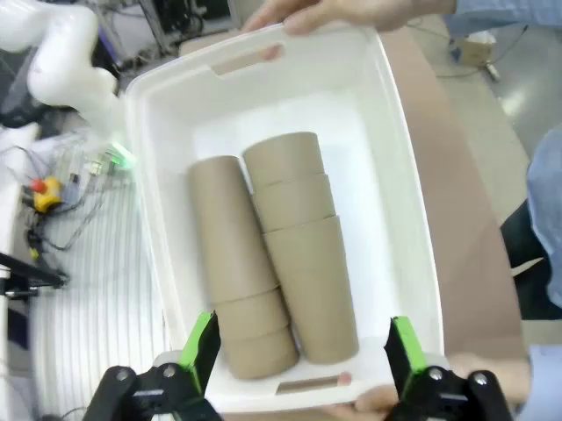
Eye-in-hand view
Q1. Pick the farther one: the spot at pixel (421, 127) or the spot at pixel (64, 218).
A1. the spot at pixel (64, 218)

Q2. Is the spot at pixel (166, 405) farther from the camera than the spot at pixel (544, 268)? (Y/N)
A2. N

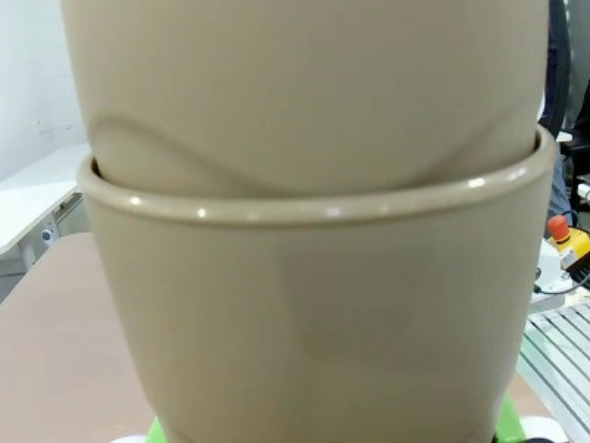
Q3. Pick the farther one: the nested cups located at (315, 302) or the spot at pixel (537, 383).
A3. the spot at pixel (537, 383)

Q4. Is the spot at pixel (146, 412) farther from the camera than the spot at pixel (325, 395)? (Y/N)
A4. Y

